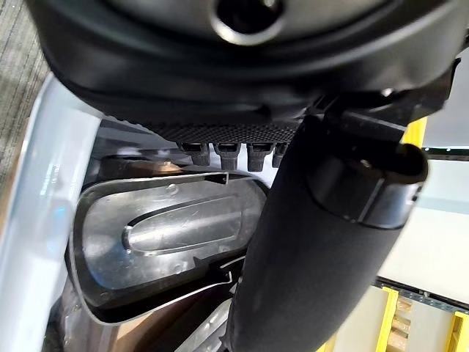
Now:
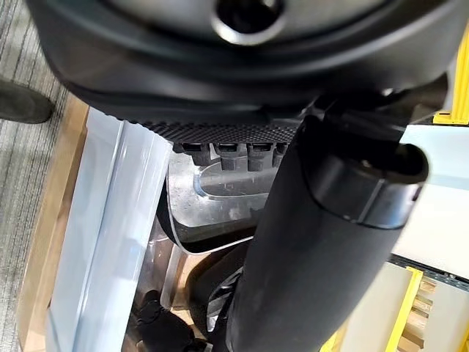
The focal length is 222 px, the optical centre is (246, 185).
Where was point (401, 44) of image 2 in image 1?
on the gripper
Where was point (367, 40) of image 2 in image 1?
on the gripper
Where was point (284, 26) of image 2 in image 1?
on the gripper
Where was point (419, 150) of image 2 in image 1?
on the gripper
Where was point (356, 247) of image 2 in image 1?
on the gripper
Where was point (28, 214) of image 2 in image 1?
out of view
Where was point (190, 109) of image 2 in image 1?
on the gripper
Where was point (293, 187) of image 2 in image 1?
on the gripper
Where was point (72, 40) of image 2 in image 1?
on the gripper
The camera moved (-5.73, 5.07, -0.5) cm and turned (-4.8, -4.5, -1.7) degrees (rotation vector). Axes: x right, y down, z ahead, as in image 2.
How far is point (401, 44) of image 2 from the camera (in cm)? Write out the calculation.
Same point in image 1: it moves with the camera, so can't triangulate
Estimated depth: about 4.3 cm
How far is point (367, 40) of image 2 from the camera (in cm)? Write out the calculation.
Same point in image 1: it moves with the camera, so can't triangulate
Estimated depth: about 4.3 cm
